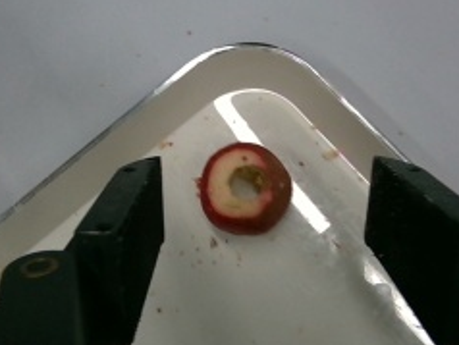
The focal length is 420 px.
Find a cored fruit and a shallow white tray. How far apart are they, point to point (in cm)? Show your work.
Cored fruit: at (245, 184), depth: about 12.6 cm
Shallow white tray: at (276, 313), depth: about 13.2 cm
Gap across the image: about 4.2 cm
Depth gap = 13.2 - 12.6 = 0.6 cm
Distance = sqrt(gap across the image^2 + depth gap^2) = sqrt(4.2^2 + 0.6^2) = 4.2 cm
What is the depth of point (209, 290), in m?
0.14
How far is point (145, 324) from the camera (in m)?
0.14
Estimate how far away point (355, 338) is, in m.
0.13
